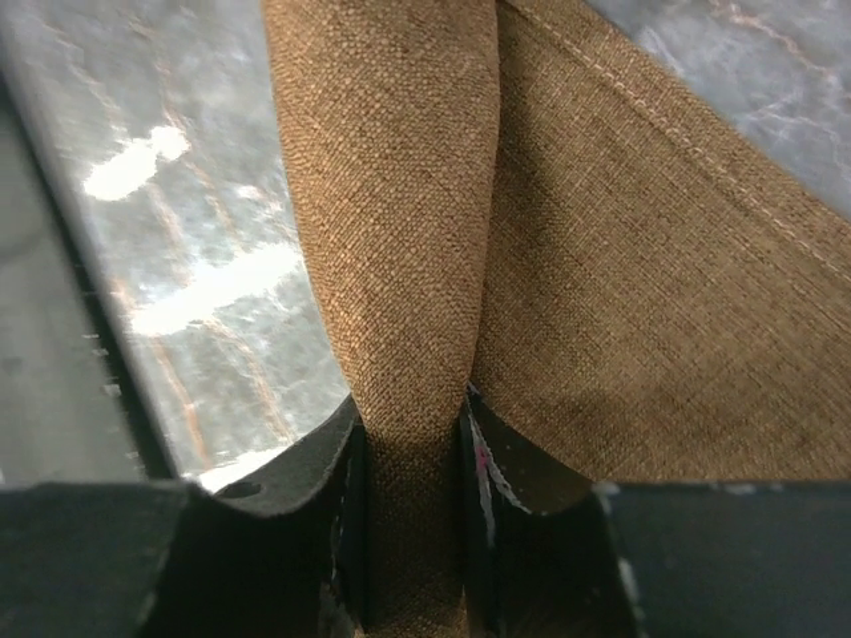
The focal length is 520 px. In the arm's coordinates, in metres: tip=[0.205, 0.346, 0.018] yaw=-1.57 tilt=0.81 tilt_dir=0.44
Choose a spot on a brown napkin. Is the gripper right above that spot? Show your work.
Brown napkin: pixel (529, 215)
Spot straight below the gripper: (428, 385)
Gap right in the picture ≈ 0.030 m
Gap up in the picture ≈ 0.049 m
Picture right, in the arm's axes = (cos(yaw), sin(yaw)) = (cos(-1.57), sin(-1.57)) = (0.001, -1.000)
Picture up, in the arm's axes = (-sin(yaw), cos(yaw)) = (1.000, 0.001)
Move = gap right * picture right + gap up * picture up = 0.030 * (0.001, -1.000) + 0.049 * (1.000, 0.001) = (0.049, -0.030) m
New position = tip + move = (0.205, 0.346) + (0.049, -0.030) = (0.254, 0.316) m
Length of the move = sqrt(0.049^2 + (-0.030)^2) = 0.057 m
Lined up (within 0.02 m)? 0.057 >= 0.02, so no
